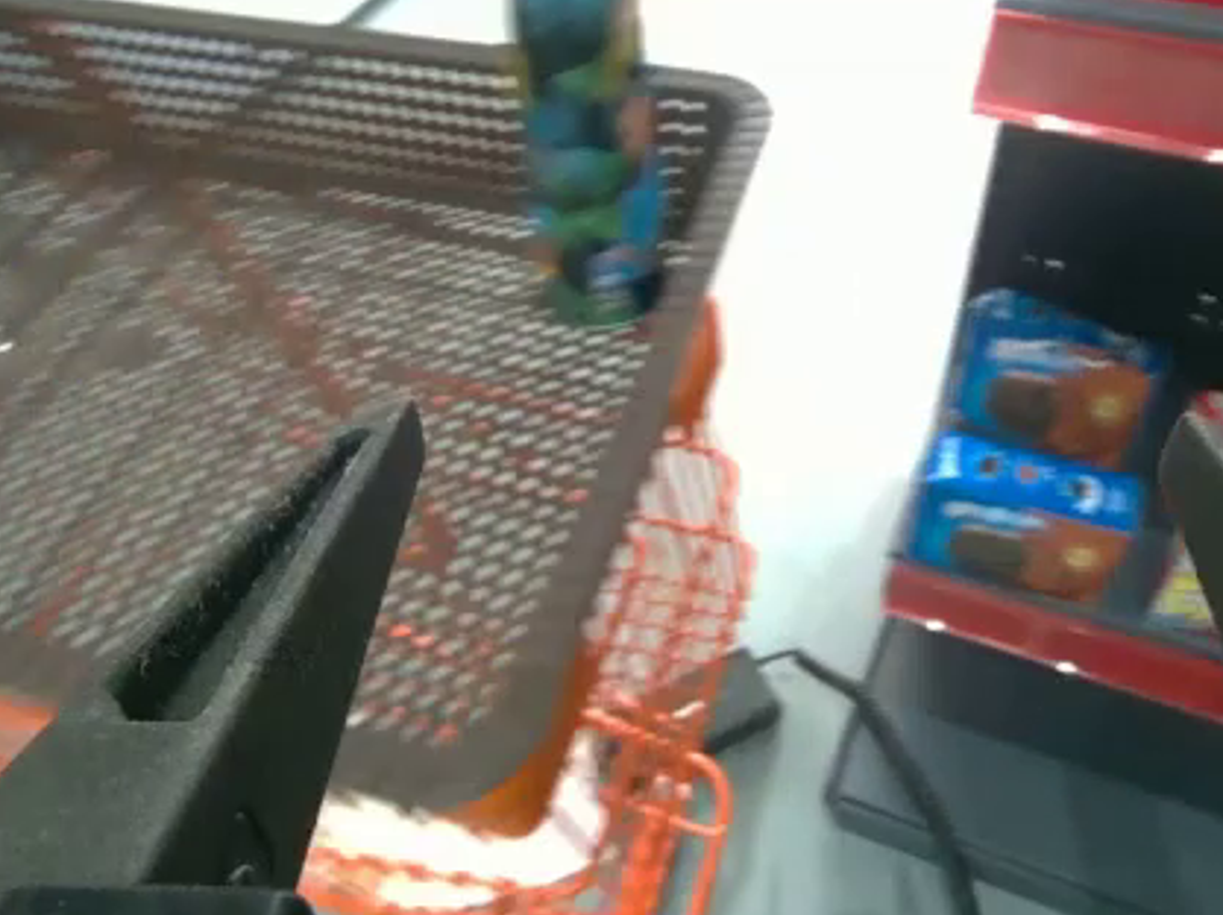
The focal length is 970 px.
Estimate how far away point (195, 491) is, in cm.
38.8
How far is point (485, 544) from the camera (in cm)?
37.1
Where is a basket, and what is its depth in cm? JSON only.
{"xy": [130, 309], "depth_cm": 45.3}
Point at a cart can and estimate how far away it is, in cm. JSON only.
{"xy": [585, 133], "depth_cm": 35.5}
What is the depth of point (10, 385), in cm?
42.4
